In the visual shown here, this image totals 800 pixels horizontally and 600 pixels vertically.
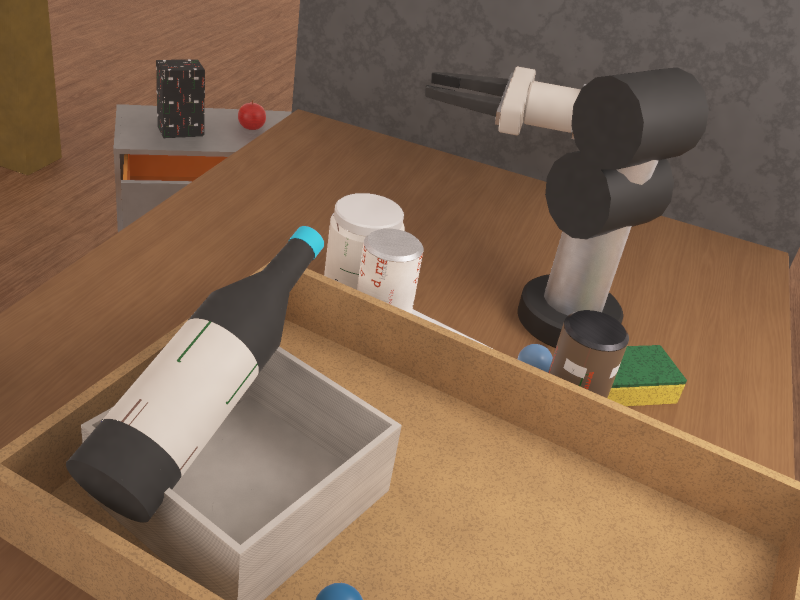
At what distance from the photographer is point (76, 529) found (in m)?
0.62

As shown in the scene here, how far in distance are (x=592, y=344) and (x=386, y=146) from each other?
70.1 centimetres

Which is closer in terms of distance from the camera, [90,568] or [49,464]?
[90,568]

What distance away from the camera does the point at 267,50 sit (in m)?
4.41

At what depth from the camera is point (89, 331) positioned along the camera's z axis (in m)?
0.92

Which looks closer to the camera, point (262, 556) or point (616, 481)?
point (262, 556)

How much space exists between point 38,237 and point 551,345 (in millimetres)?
2164

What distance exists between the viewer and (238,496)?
2.469 feet

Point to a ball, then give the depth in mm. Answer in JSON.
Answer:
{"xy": [536, 356], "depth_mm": 935}

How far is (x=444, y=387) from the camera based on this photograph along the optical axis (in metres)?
0.91

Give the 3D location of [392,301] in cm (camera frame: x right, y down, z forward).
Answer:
(-0.8, 0.2, 92.9)

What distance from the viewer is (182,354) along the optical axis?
0.68 metres

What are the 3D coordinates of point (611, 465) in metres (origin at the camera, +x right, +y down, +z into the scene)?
(0.213, 0.167, 0.851)

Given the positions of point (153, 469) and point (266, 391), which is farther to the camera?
point (266, 391)

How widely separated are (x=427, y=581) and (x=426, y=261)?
1.687 ft

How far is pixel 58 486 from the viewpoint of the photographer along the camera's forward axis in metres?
0.73

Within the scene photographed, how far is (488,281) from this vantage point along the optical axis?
1.12 m

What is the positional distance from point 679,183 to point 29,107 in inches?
93.41
